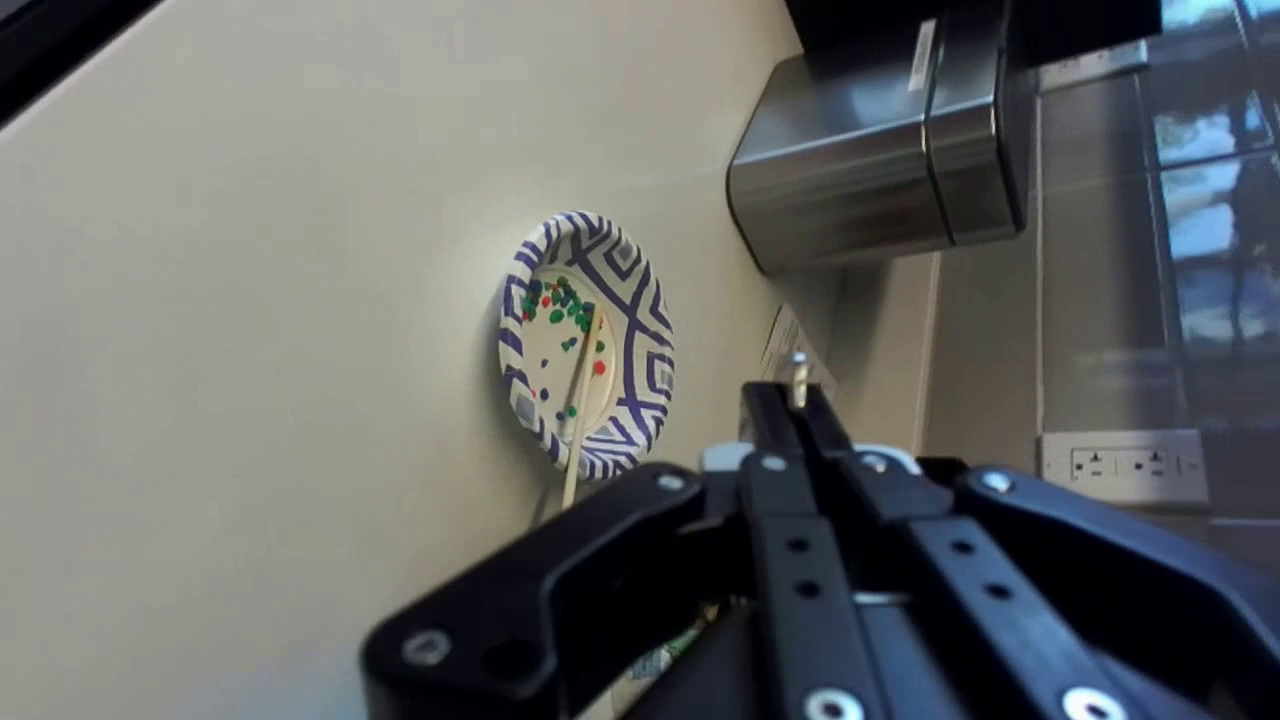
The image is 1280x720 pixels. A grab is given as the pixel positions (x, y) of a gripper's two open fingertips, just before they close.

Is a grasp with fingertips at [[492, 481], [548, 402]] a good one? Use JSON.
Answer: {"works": true}

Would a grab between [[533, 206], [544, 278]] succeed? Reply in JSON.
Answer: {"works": true}

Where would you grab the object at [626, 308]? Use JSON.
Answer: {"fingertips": [[570, 350], [616, 469]]}

